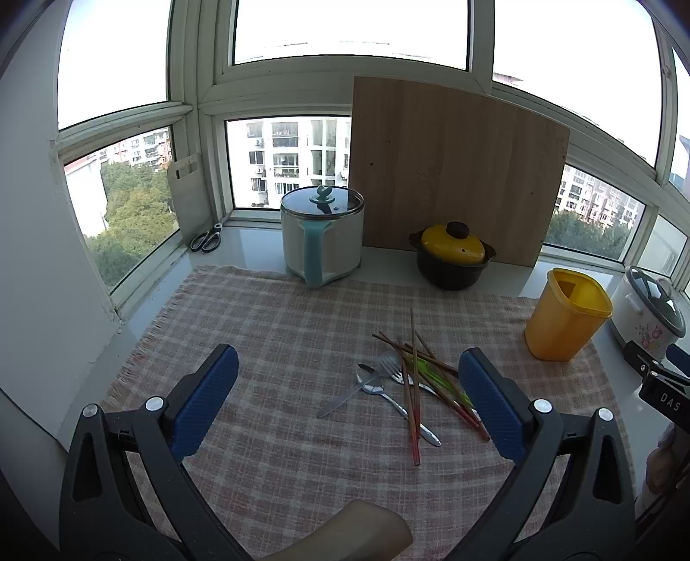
- the spot at pixel <488, 275> depth from viewpoint (m): 0.591
- the spot at pixel <535, 96> distance from viewpoint (m): 0.455
- front-most of the spot at pixel <136, 304>, the spot at pixel <392, 488>: spot at pixel <392, 488>
- the spot at pixel <139, 303> range from camera (m): 0.454
- the spot at pixel <421, 306> camera depth (m): 0.495
- 3D dist the spot at pixel <139, 303> to the spot at pixel <351, 159> (m): 0.576
- sensor-to-spot at pixel <351, 159> distance (m): 0.561
